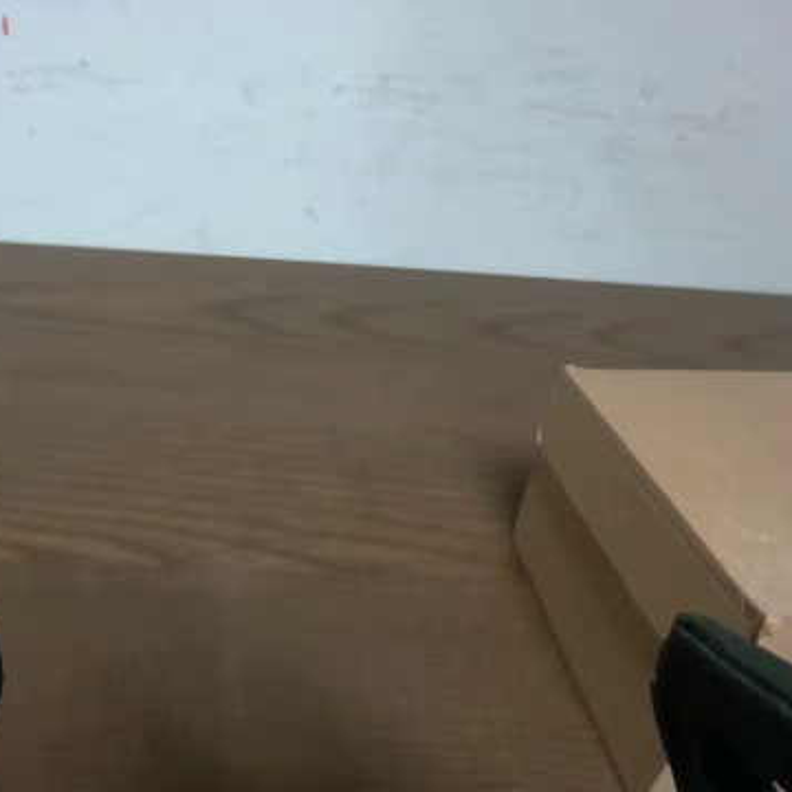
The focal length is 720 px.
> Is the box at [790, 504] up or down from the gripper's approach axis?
For pointing at the box at [790, 504], the required vertical shift in the gripper's frame is down.
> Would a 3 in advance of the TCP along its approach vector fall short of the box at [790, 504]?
yes
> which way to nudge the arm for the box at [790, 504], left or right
To center on the box at [790, 504], the arm must translate right.
